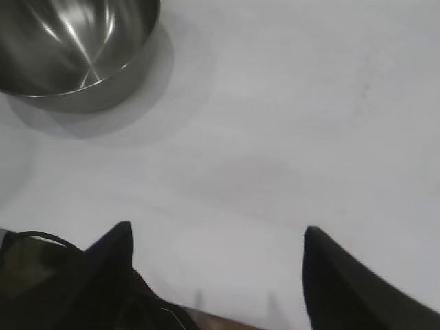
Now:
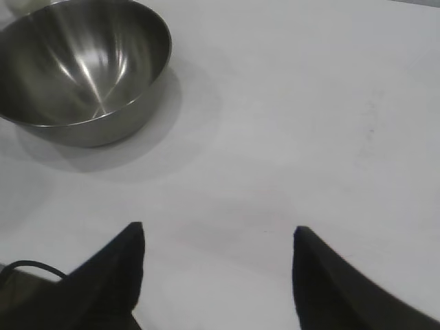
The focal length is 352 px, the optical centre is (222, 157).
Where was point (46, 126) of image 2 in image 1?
[38, 96]
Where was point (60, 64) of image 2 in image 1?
[43, 24]
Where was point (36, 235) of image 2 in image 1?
[39, 203]
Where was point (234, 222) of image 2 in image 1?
[233, 184]
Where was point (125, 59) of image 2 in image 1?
[113, 14]
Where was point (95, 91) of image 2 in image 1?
[84, 51]
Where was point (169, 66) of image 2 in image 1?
[159, 24]
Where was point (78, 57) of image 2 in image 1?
[62, 14]
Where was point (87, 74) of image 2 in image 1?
[73, 33]
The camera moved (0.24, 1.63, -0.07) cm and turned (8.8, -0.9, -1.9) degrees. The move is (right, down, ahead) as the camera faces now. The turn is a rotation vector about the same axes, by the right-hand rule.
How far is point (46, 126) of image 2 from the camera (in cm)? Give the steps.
In image 1: (38, 96)
Lens distortion: small
Corrected for the turn = (38, 96) rotated by (-8.8, 0.9, 1.9) degrees = (49, 145)
Disparity in y = 145 - 126 = 19 px
Pixels from centre = 145 - 157 = -12 px
Depth = (focal length * move down - pixels from centre * move ahead) / disparity = (352 * 1.63 - (-12) * (-0.07)) / 19 = (573.76 - 0.84) / 19 = 572.92 / 19 = 30.2 cm
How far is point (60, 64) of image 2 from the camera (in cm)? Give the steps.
In image 1: (43, 24)
Lens distortion: small
Corrected for the turn = (43, 24) rotated by (-8.8, 0.9, 1.9) degrees = (61, 78)
Disparity in y = 78 - 64 = 14 px
Pixels from centre = 78 - 157 = -79 px
Depth = (focal length * move down - pixels from centre * move ahead) / disparity = (352 * 1.63 - (-79) * (-0.07)) / 14 = (573.76 - 5.53) / 14 = 568.23 / 14 = 40.6 cm
